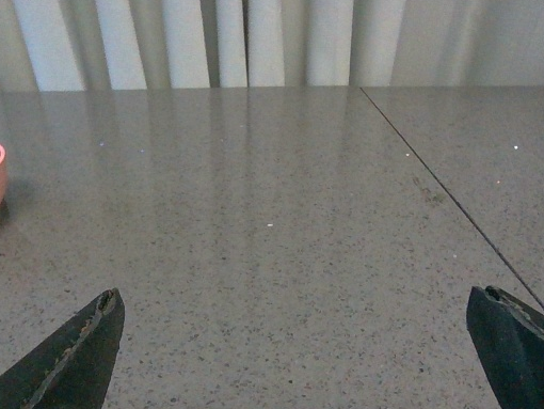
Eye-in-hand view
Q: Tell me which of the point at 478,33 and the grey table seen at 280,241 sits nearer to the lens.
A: the grey table seen at 280,241
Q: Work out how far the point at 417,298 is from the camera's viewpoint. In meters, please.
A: about 0.279 meters
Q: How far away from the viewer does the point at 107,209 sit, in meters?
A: about 0.370 meters
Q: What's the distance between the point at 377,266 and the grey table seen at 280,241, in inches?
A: about 2.9 inches
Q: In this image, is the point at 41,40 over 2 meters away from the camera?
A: no
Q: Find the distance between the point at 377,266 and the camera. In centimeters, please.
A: about 30.8 centimeters
